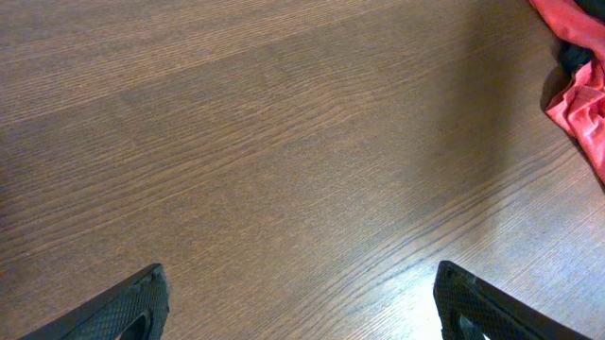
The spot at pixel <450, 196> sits 331 millimeters from the camera.
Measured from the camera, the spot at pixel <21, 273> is 220 millimeters away.
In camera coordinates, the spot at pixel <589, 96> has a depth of 396 millimeters.
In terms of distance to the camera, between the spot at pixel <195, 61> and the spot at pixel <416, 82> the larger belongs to the spot at pixel <416, 82>.
